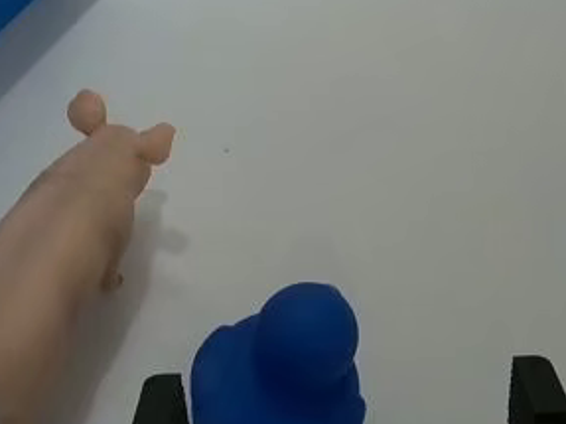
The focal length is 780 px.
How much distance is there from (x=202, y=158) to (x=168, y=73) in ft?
0.140

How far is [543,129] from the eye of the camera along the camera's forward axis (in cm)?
31.8

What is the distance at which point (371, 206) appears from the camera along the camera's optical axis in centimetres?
27.5

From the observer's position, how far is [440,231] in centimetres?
27.3

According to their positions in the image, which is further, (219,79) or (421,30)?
(421,30)

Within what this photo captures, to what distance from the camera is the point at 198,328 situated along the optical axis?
0.762 feet

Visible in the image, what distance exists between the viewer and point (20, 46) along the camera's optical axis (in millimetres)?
288

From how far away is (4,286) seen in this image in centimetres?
17.4

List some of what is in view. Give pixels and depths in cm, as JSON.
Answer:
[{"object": "blue duck doll", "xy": [277, 381], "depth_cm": 18.7}, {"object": "pig doll", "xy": [44, 271], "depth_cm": 18.0}]

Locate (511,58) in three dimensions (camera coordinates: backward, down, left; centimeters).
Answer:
(-34.4, -6.9, -10.3)

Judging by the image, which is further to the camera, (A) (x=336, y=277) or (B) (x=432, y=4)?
(B) (x=432, y=4)

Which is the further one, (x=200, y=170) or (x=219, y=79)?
(x=219, y=79)

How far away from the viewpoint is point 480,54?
34.1 centimetres

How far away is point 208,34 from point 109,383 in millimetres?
154

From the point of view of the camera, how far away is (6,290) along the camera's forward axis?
0.174 m

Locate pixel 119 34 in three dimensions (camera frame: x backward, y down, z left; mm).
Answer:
(-303, -69, 63)

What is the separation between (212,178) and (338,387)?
0.332 feet

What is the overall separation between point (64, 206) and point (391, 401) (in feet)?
0.360
